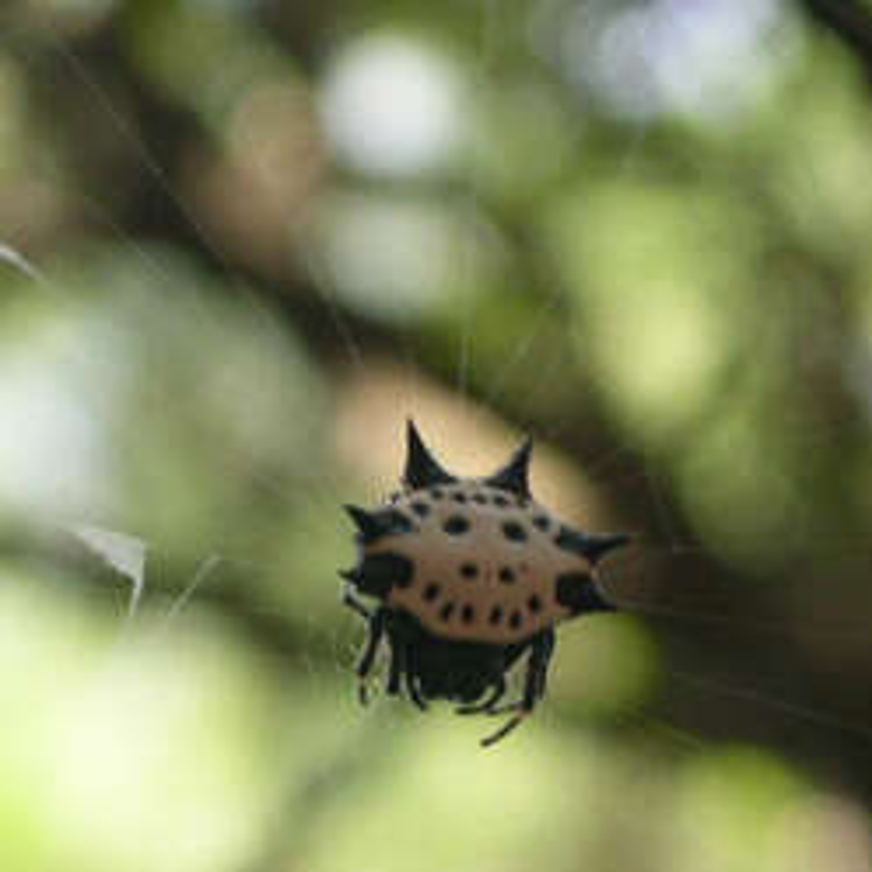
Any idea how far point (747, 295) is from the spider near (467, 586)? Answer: Approximately 3.7 centimeters.
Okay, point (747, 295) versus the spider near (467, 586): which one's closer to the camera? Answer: The spider near (467, 586).
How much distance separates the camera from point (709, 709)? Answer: Approximately 9.1 centimeters.
